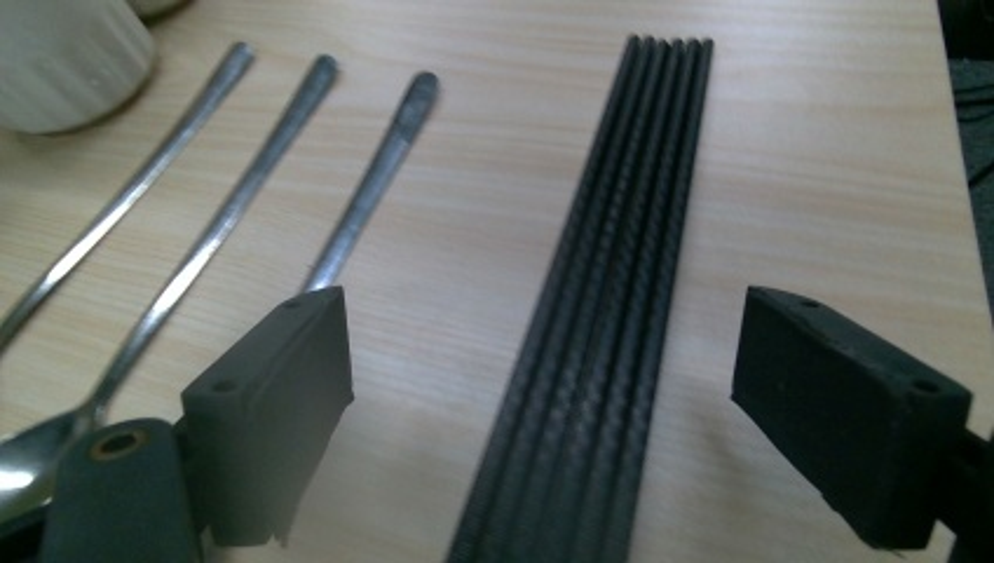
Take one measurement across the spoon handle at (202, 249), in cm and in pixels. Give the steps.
Physical size ≈ 13.7 cm
Opposite edges: (92, 413), (333, 58)
Apparent size = √((333 − 92)² + (413 − 58)²) = 429 px
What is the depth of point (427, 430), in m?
0.121
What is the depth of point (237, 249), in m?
0.153
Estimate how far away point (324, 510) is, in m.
0.115
